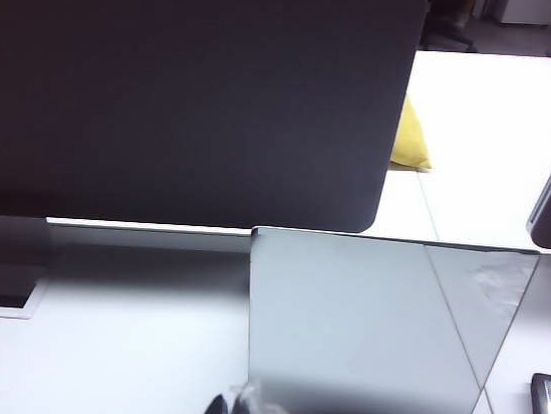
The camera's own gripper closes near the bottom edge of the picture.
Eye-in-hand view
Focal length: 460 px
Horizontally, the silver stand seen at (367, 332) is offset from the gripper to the right.
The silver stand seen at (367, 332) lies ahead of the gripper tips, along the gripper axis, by nineteen centimetres.
